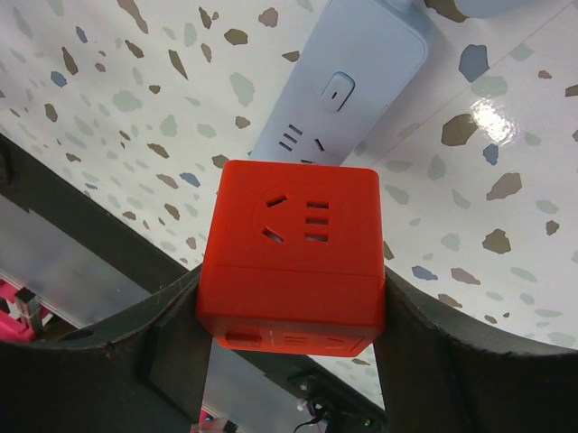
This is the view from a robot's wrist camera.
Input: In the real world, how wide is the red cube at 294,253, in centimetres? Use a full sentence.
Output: The real width of the red cube at 294,253 is roughly 5.7cm.
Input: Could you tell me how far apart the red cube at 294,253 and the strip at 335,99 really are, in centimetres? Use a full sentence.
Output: The red cube at 294,253 and the strip at 335,99 are 8.0cm apart.
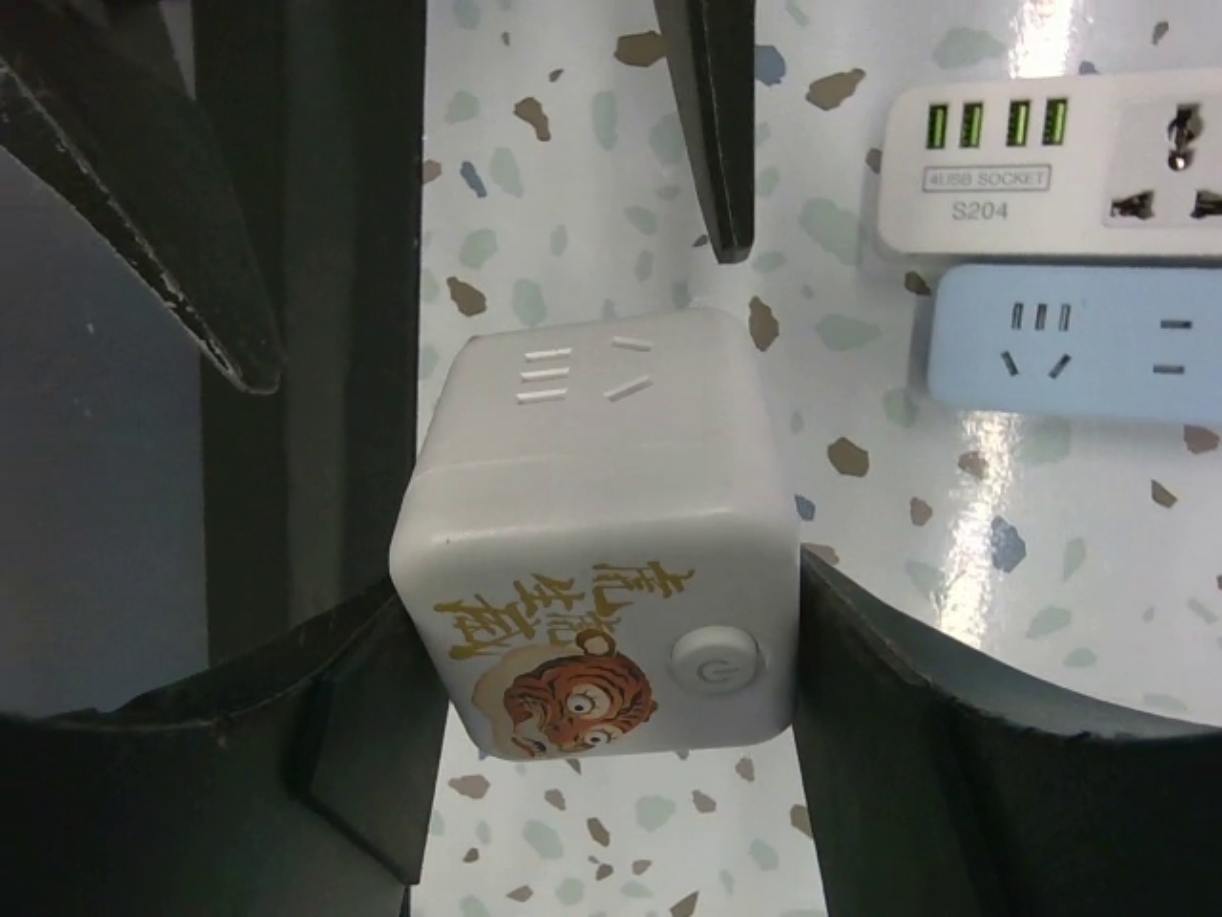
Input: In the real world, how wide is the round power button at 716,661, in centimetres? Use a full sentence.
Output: The real width of the round power button at 716,661 is roughly 1.3cm.
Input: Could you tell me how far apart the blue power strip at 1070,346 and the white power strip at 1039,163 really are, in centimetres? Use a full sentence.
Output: The blue power strip at 1070,346 and the white power strip at 1039,163 are 5.3cm apart.
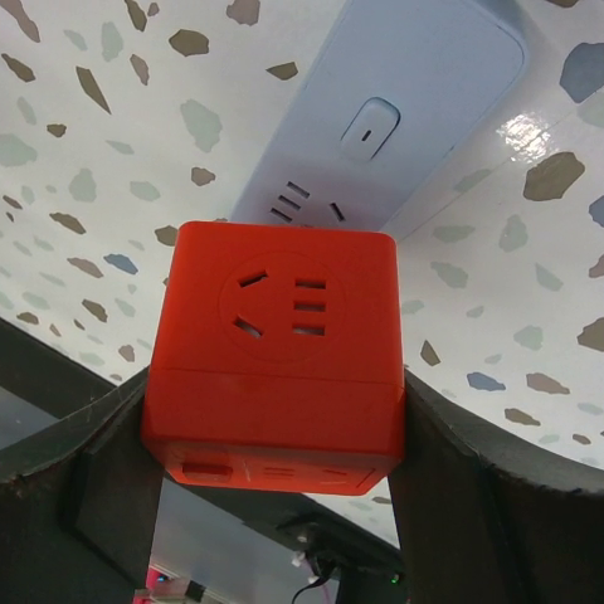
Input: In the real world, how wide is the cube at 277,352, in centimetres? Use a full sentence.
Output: The real width of the cube at 277,352 is roughly 5.8cm.
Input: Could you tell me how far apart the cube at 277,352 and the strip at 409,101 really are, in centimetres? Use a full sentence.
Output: The cube at 277,352 and the strip at 409,101 are 7.2cm apart.
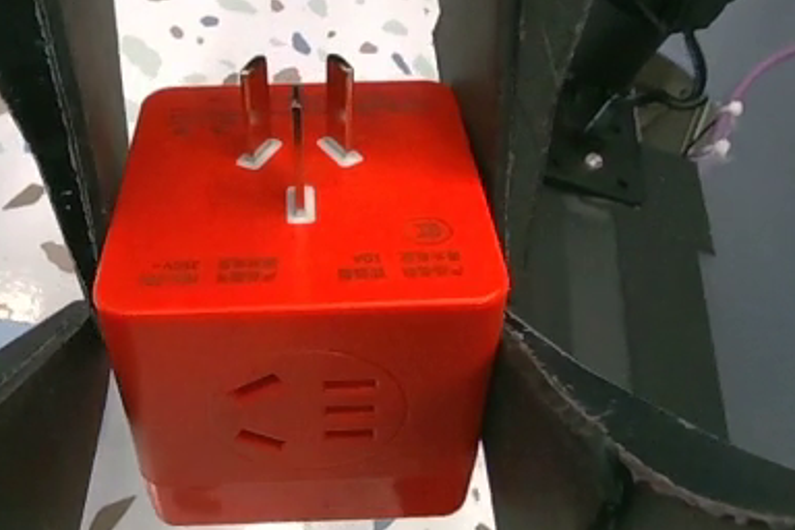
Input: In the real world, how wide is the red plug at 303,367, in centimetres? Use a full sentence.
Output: The real width of the red plug at 303,367 is roughly 5.9cm.
